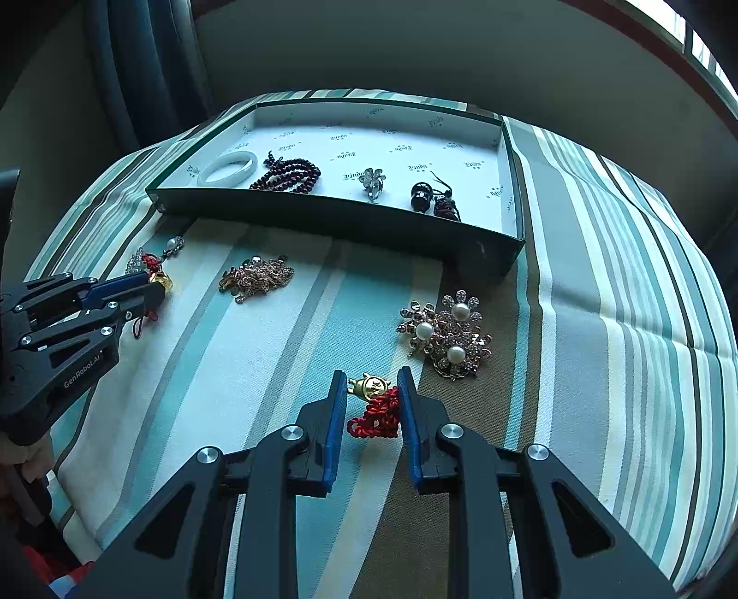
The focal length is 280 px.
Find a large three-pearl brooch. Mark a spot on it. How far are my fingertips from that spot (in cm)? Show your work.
Where the fingertips would meet: pixel (376, 386), depth ≈ 12.9 cm
Large three-pearl brooch: pixel (449, 335), depth ≈ 13.7 cm
Forward = object depth - fingertip depth = 13.7 - 12.9 = 0.8 cm
Right of the fingertips ≈ 3.7 cm
Down from the fingertips ≈ -2.3 cm
Total distance = √(forward² + right² + down²) = √(0.8² + 3.7² + (-2.3)²) = 4.4 cm
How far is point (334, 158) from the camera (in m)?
0.246
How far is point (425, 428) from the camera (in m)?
0.082
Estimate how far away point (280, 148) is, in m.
0.265
